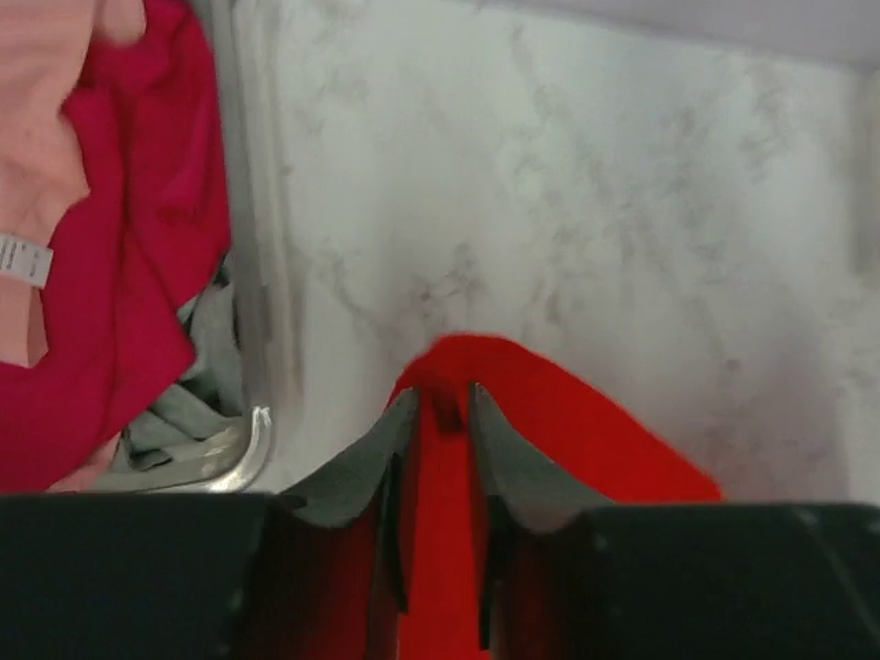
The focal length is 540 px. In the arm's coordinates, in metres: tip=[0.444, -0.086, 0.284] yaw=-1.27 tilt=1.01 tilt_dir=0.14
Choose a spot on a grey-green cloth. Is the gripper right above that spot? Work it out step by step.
Grey-green cloth: at (208, 365)
Going straight down, the gripper lands at: (360, 395)
Error right in the picture ~ -0.102 m
Error up in the picture ~ 0.021 m
Picture right, in the arm's axes = (cos(yaw), sin(yaw)) = (cos(-1.27), sin(-1.27)) = (0.296, -0.955)
Picture up, in the arm's axes = (-sin(yaw), cos(yaw)) = (0.955, 0.296)
Move = error right * picture right + error up * picture up = -0.102 * (0.296, -0.955) + 0.021 * (0.955, 0.296) = (-0.010, 0.104) m
Goal = tip + move = (0.444, -0.086) + (-0.010, 0.104) = (0.434, 0.018) m
Length of the move = sqrt((-0.010)**2 + 0.104**2) = 0.104 m
Lined up (within 0.02 m)? 0.104 >= 0.02, so no
